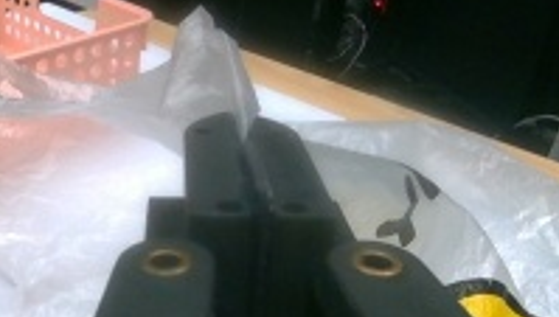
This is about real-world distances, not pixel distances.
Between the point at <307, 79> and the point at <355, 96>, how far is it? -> 0.049 meters
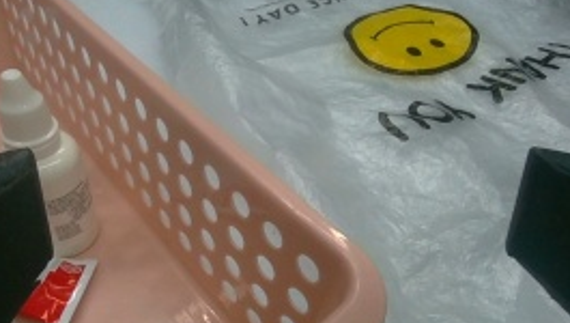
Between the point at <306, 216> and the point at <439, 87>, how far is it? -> 0.243 meters
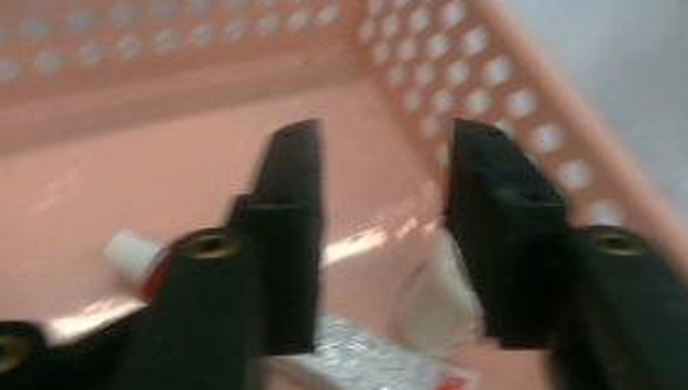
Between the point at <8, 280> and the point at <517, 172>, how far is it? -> 0.176 meters
